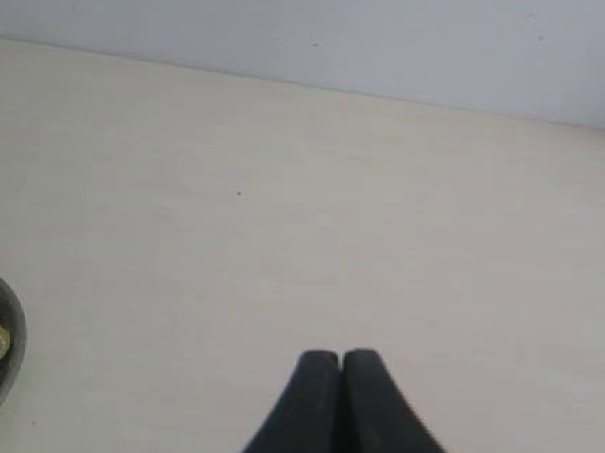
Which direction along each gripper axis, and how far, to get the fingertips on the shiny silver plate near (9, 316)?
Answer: Left 0.169 metres; down 0.104 metres; forward 0.217 metres
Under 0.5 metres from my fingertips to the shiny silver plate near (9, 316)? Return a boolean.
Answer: True
